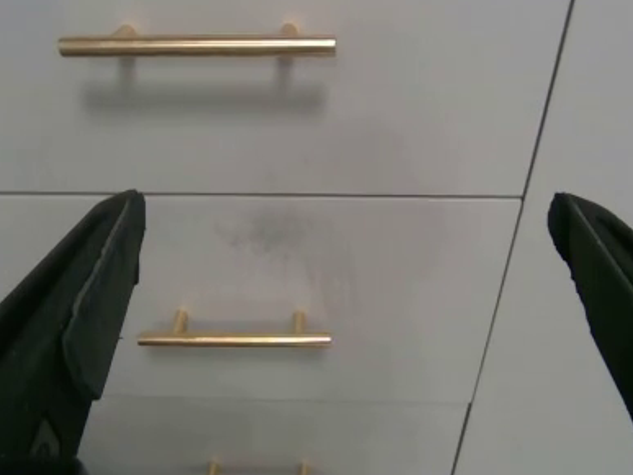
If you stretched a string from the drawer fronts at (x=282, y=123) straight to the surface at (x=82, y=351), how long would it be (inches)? about 11.0 inches
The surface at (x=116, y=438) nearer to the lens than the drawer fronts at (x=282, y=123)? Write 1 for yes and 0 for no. 0
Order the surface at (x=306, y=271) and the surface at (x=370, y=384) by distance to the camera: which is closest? the surface at (x=306, y=271)
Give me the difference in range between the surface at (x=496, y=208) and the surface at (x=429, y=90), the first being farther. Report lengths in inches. about 2.2 inches
